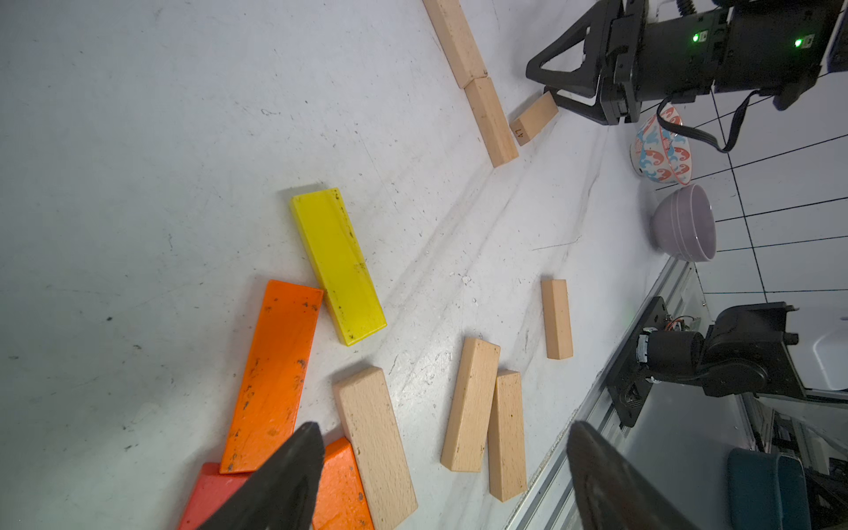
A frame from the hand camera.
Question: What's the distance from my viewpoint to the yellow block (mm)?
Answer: About 181 mm

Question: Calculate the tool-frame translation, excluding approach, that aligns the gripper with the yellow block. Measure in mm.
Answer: 60 mm to the left and 6 mm up

